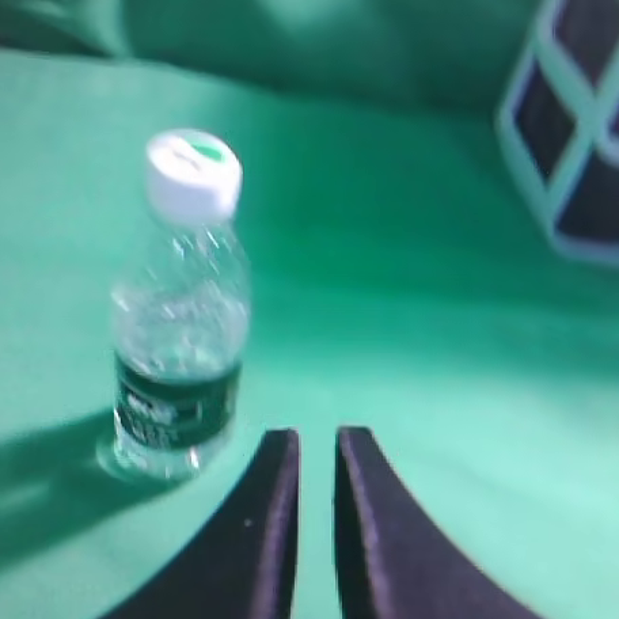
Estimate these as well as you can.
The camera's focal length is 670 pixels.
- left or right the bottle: left
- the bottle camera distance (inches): 10.4
